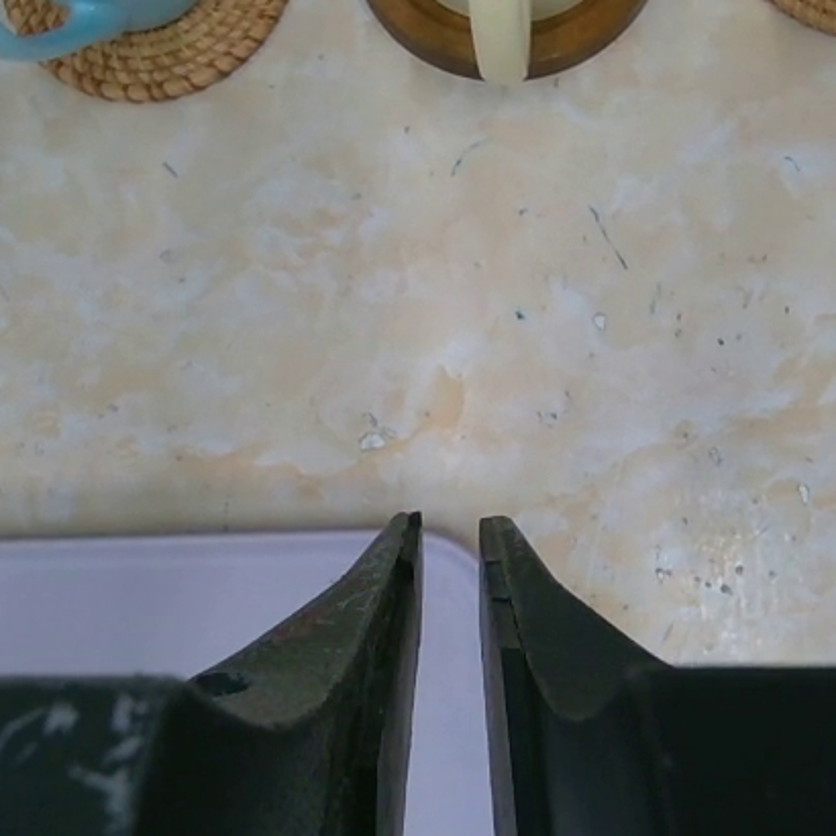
For the fingertips to be even with the woven coaster at (170, 62), the arm must advance 191mm.
With respect to the fingers, the woven coaster at (170, 62) is located on the left.
The horizontal offset in the image from the tool tip to the brown coaster at (433, 31) is 8mm to the left.
The z-distance from the camera to the brown coaster at (433, 31) is 262mm.
